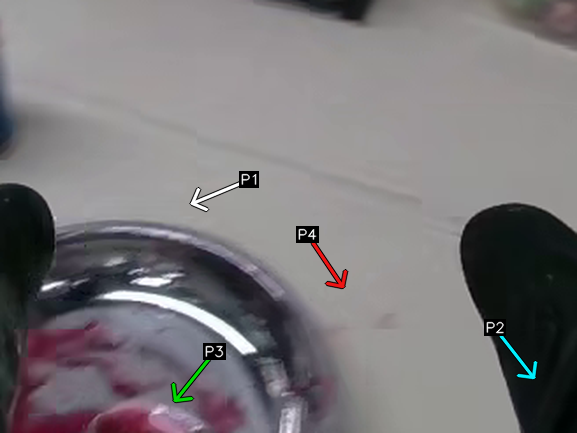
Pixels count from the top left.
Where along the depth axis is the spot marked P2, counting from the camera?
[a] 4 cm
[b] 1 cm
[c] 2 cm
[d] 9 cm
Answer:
d
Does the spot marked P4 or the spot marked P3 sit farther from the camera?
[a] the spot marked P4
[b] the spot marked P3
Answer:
a
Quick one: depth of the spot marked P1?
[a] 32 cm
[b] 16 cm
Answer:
a
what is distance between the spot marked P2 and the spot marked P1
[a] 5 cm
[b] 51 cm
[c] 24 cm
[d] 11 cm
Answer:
c
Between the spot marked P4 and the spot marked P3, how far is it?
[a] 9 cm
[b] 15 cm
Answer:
a
